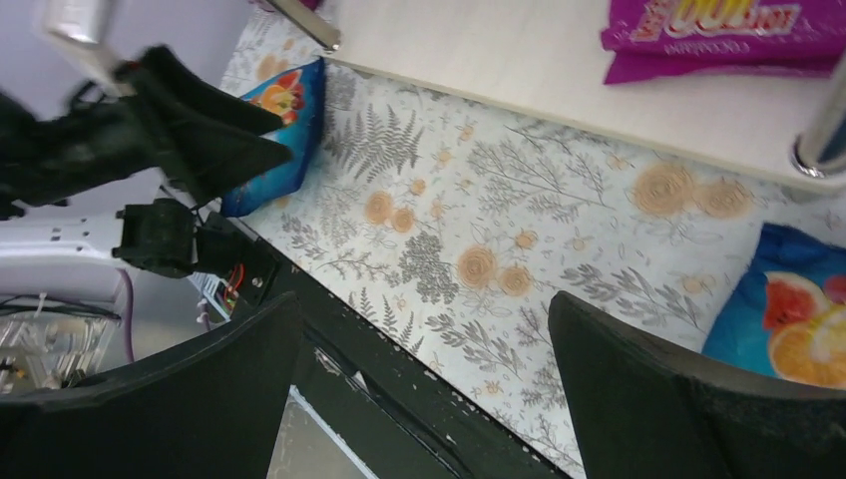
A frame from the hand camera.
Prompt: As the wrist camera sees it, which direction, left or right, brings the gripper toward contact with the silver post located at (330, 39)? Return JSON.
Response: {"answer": "left"}

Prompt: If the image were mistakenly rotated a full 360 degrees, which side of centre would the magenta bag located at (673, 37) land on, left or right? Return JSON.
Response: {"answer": "right"}

